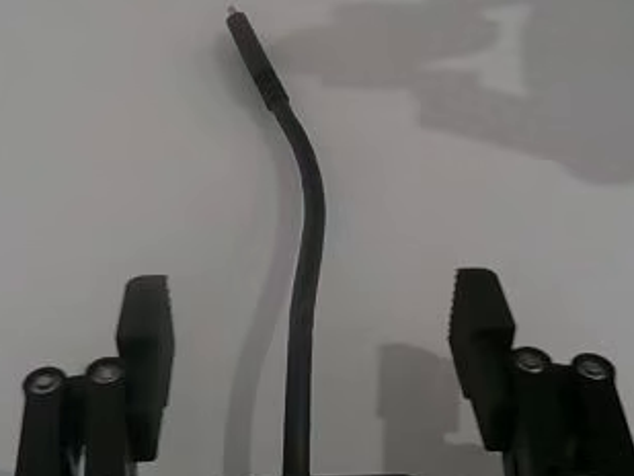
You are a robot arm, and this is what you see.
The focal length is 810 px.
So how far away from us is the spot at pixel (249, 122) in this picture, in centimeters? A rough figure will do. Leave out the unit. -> 24
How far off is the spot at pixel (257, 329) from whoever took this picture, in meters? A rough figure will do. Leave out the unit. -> 0.20
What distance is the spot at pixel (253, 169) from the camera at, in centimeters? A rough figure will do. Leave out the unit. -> 23
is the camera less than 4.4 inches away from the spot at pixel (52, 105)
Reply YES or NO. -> NO
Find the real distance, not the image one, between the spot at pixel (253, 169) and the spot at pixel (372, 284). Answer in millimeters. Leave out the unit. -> 52
